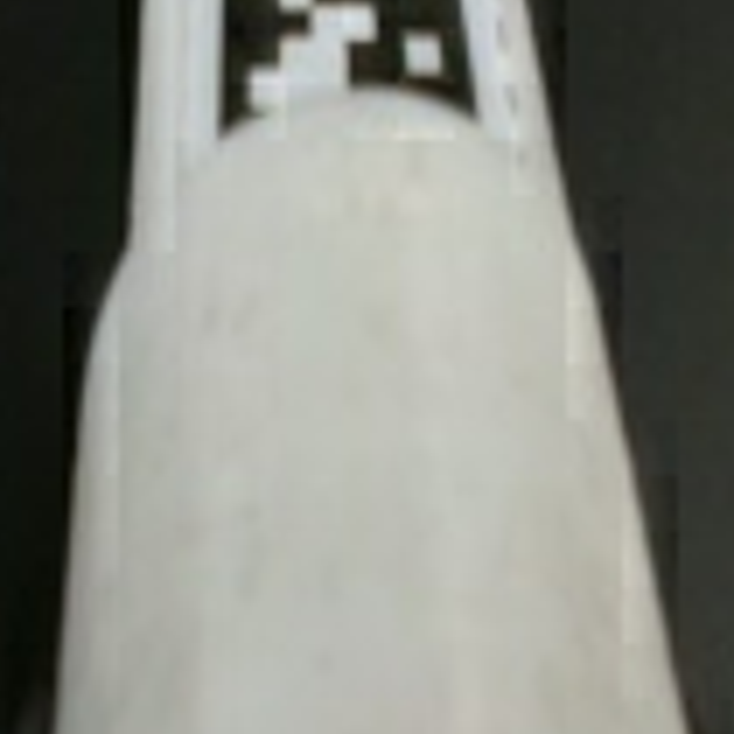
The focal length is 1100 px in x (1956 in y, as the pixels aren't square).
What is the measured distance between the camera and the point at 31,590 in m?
0.106

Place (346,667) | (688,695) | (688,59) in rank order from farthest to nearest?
(688,59)
(688,695)
(346,667)

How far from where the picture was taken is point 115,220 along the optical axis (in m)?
0.122

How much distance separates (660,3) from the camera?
140mm

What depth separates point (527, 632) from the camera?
0.059 m

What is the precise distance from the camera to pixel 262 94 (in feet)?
0.227

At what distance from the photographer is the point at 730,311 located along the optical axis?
124mm

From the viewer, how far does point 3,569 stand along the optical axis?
107mm

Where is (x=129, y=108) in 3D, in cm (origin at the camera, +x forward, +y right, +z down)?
(12.8, -2.8, -1.7)

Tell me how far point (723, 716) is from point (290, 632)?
0.207ft

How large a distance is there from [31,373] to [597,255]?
0.063 meters

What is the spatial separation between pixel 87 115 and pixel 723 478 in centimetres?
7.4

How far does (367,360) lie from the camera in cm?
6.5

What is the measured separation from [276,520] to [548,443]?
17mm

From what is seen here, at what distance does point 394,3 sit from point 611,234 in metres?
0.059

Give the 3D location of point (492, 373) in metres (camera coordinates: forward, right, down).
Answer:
(0.067, 0.007, 0.000)

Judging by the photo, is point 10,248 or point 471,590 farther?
point 10,248

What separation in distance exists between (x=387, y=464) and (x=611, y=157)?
0.076 meters

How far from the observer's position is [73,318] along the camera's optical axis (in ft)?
0.385

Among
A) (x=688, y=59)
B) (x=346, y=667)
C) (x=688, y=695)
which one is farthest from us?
(x=688, y=59)

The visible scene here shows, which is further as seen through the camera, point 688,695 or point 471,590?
point 688,695

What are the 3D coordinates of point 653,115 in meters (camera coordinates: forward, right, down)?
(0.133, 0.034, -0.017)
